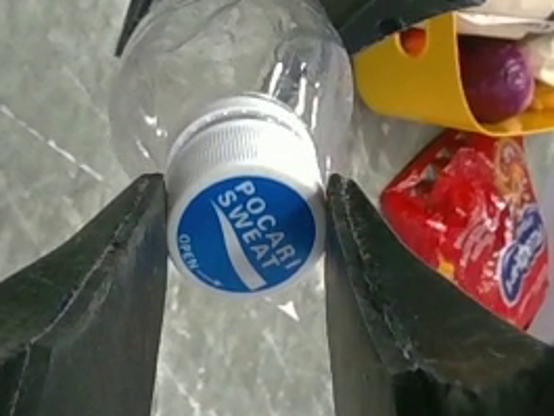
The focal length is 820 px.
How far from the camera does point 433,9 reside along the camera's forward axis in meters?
0.251

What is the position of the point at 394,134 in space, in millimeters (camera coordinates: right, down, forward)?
(102, -65, 718)

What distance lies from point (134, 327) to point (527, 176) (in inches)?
29.89

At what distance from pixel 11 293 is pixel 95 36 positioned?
43.4 cm

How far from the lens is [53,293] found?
92 mm

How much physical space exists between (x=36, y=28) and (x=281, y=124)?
1.191 feet

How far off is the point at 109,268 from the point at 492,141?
2.284ft

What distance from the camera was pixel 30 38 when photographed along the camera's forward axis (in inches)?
18.61

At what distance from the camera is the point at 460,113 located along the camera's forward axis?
59.3 cm

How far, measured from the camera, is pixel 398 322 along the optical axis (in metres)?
0.084

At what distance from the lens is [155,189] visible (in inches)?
5.31

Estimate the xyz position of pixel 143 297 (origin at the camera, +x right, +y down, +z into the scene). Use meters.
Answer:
(-0.016, 0.010, 0.101)

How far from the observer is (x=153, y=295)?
0.107 m

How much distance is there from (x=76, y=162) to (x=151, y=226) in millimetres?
404

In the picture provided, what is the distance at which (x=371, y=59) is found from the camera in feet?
2.091

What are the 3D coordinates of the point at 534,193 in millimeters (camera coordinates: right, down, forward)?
(254, -16, 820)

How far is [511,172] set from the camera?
0.772 m
